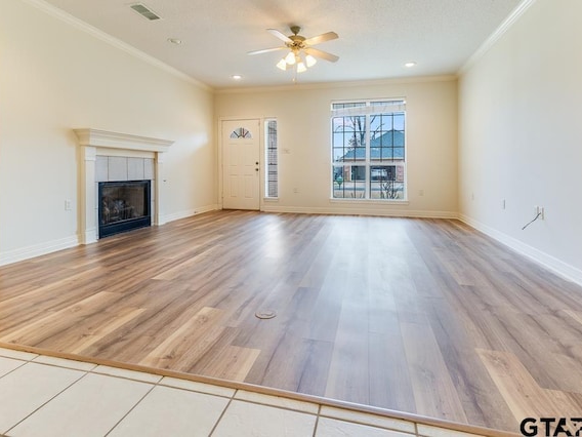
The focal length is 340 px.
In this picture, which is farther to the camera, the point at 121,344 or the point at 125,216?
the point at 125,216

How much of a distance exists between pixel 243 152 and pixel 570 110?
591 cm

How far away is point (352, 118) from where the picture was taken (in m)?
7.04

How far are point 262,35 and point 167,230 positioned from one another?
3100mm

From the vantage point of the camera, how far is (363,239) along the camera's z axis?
4.41 meters

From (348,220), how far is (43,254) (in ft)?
14.8

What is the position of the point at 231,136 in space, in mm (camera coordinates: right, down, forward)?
(-1349, -1836, 7645)

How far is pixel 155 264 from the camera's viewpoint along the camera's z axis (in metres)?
3.27

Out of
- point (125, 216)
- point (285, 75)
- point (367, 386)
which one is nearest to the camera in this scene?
point (367, 386)

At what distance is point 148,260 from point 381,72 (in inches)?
203

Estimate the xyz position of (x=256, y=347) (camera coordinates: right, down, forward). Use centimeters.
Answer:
(-17, 64, 169)

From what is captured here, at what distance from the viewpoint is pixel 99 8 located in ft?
12.4

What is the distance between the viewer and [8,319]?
2.02 m

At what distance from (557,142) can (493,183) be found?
1.68 meters

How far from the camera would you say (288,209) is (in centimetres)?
743

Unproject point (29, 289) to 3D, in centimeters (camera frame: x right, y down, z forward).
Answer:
(-197, 54, 257)

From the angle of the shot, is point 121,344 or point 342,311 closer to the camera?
point 121,344

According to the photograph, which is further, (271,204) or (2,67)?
(271,204)

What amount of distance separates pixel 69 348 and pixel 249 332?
88cm

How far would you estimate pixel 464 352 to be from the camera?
1.62m

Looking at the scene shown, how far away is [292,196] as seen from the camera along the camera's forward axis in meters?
7.41

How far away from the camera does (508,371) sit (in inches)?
57.4

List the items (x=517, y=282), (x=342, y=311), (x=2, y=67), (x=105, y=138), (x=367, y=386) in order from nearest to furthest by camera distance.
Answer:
(x=367, y=386) < (x=342, y=311) < (x=517, y=282) < (x=2, y=67) < (x=105, y=138)
